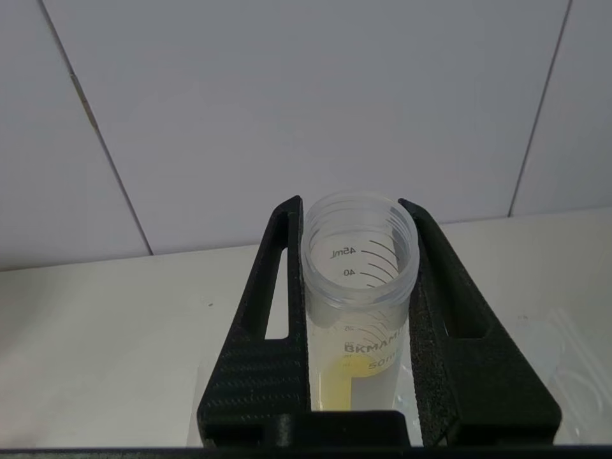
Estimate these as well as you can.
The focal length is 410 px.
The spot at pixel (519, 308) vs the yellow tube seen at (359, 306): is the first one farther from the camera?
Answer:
yes
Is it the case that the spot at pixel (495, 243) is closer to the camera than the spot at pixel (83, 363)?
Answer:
no
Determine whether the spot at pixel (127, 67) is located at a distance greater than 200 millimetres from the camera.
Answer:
yes
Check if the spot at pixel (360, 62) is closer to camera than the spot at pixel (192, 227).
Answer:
yes
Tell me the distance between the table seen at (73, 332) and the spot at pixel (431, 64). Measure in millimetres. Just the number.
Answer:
401
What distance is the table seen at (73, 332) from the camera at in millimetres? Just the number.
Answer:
384
